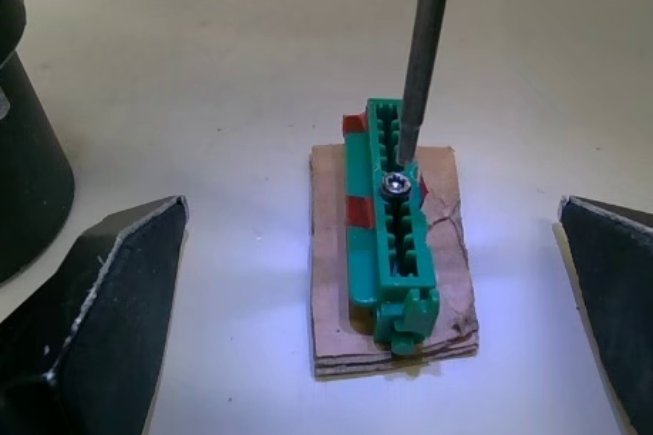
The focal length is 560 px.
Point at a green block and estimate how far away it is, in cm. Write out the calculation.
Pixel: (390, 259)
Edge pixels: (345, 234), (426, 221)
Apparent size = sqrt((426 - 345)^2 + (234 - 221)^2) = 82 px
Actual size ≈ 1.4 cm
Depth = focal length * actual size / apparent size = 560 * 1.4 / 82 = 9.6 cm
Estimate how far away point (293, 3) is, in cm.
16.0
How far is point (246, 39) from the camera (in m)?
0.148
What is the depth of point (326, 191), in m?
0.112
